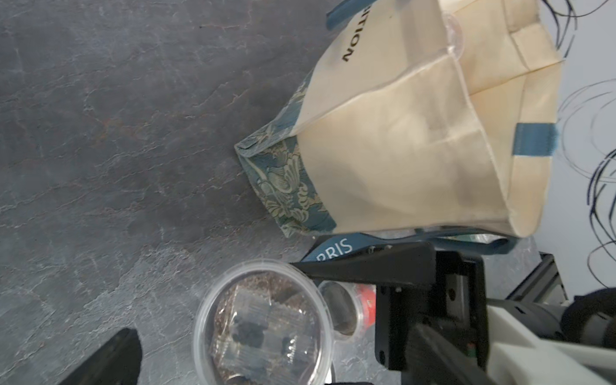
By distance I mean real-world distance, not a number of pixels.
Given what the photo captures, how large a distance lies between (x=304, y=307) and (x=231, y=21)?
369 millimetres

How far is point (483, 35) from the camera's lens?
39.4cm

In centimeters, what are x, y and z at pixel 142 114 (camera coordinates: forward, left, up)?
(29.2, 17.8, 7.9)

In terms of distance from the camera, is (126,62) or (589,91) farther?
(589,91)

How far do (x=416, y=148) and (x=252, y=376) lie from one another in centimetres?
17.7

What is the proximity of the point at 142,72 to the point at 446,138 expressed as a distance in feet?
0.998

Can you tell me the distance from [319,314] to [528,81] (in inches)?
15.15

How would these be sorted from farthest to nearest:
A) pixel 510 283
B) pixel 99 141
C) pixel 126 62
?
pixel 510 283 → pixel 126 62 → pixel 99 141

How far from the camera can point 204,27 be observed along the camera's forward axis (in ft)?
1.162

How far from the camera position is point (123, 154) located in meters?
0.274

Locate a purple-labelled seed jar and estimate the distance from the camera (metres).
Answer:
[262, 343], 0.145 metres

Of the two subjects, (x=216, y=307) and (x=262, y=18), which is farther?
(x=262, y=18)

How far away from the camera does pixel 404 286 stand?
0.531ft

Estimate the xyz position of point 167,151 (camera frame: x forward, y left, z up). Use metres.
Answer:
(0.301, 0.153, 0.041)

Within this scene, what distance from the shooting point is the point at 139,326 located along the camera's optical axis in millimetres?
261

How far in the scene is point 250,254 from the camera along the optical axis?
0.340 metres

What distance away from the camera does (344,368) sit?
38.9 cm

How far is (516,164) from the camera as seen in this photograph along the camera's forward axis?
358 mm
